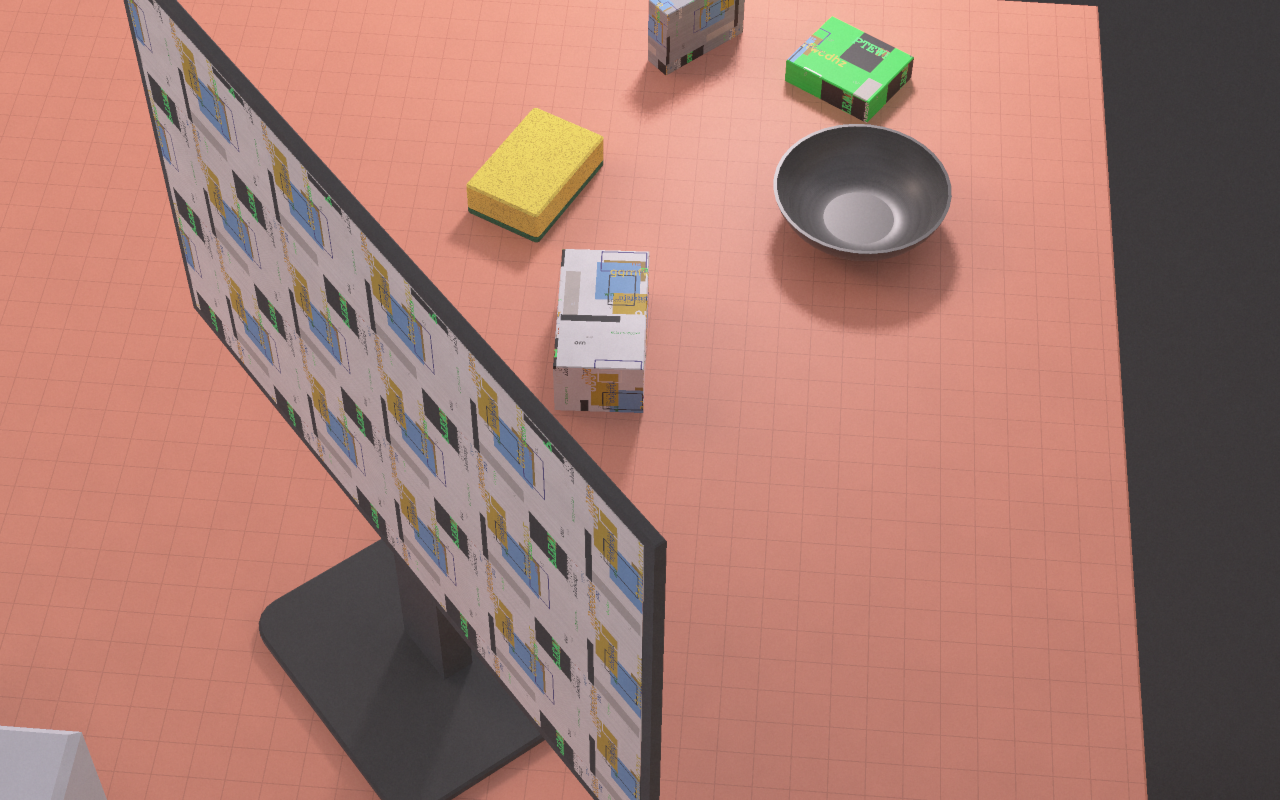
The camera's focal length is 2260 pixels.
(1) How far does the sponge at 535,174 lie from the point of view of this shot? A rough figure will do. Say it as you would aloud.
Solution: One hundred ninety-eight centimetres.
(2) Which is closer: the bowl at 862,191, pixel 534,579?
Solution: Pixel 534,579.
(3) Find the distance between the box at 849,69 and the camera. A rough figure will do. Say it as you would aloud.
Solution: Two hundred seven centimetres.
